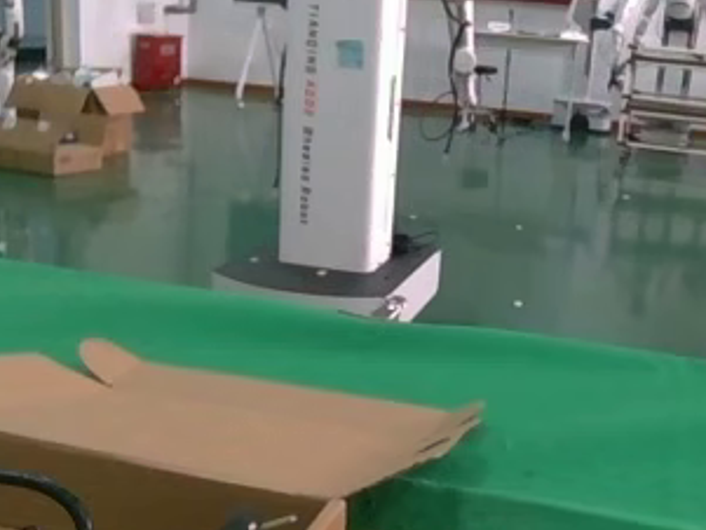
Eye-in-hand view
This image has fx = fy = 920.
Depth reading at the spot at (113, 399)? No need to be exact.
63 centimetres

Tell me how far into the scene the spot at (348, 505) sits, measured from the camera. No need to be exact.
47 centimetres

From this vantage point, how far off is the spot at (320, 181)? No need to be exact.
265 centimetres

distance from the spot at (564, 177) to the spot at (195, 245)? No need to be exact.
232 centimetres

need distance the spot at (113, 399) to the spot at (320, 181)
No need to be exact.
204 centimetres

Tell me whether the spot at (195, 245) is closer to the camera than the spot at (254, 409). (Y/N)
N

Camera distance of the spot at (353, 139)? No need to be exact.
258 centimetres

